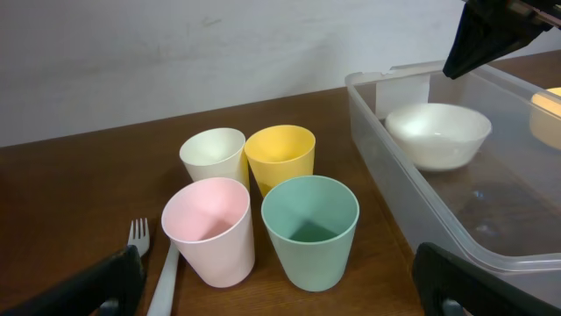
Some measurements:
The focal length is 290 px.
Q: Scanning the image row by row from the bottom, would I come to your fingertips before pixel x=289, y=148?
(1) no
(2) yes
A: (2) yes
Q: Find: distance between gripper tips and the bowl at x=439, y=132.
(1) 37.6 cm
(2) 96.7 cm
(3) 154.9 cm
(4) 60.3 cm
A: (1) 37.6 cm
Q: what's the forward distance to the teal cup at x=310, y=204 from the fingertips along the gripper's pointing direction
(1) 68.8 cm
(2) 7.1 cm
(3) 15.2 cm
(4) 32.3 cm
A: (3) 15.2 cm
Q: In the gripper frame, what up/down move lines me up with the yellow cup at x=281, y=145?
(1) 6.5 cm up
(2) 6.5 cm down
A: (2) 6.5 cm down
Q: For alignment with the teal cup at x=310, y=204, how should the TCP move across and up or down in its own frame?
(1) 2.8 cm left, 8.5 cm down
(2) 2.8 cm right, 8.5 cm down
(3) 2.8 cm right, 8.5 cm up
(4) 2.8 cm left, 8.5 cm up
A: (2) 2.8 cm right, 8.5 cm down
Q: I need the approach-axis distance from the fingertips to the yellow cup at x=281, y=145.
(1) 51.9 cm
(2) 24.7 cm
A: (2) 24.7 cm
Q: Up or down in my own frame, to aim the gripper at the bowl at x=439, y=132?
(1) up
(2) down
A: (2) down
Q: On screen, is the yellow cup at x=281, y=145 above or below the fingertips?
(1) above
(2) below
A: (1) above
